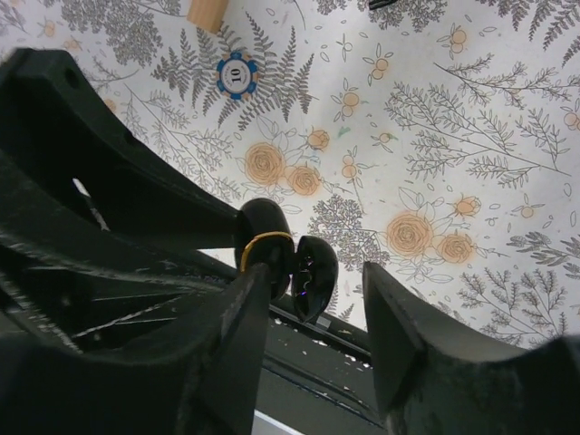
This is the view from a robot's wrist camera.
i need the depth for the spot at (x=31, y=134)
15cm, roughly.
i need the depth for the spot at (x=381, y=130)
33cm, roughly.
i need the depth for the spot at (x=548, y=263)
31cm, roughly.
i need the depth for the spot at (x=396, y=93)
32cm, roughly.
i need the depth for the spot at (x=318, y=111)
34cm, roughly.
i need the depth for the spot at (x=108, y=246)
14cm, roughly.
